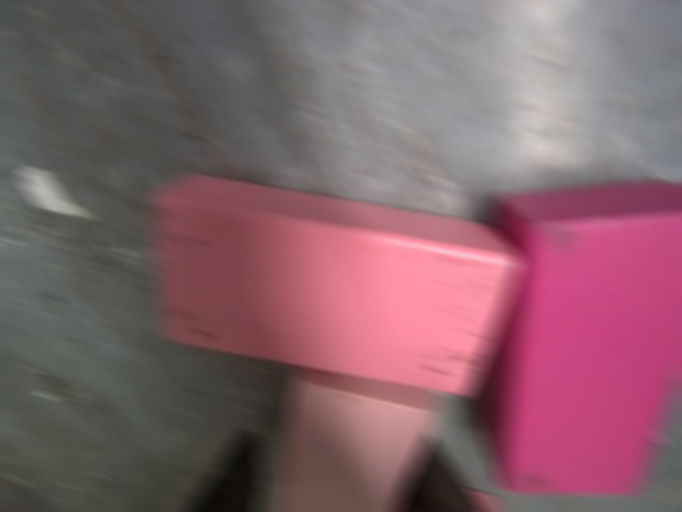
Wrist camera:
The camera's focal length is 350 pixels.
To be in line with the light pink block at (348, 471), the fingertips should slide 0.3 centimeters to the right.
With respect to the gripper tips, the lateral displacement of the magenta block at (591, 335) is 4.4 centimeters to the right.
